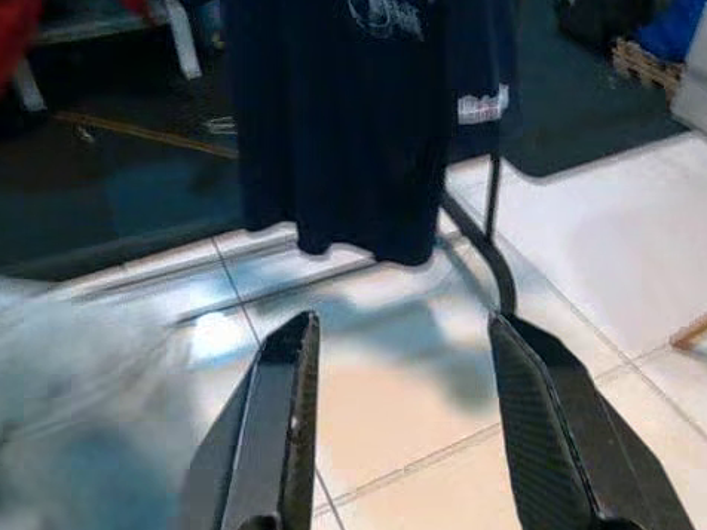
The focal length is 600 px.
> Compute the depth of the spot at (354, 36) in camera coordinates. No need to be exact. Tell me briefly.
Roughly 69 cm from the viewpoint.
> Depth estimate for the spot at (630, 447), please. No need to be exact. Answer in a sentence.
It's roughly 8 cm from the lens.
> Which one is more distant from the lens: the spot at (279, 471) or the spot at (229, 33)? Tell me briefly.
The spot at (229, 33).
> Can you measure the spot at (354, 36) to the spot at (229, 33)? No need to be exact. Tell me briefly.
Roughly 17 cm.
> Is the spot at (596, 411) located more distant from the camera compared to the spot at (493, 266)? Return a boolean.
false
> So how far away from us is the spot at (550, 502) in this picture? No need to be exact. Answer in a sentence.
It's 8 cm away.
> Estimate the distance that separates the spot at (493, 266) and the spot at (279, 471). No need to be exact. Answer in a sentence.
I get 99 cm.
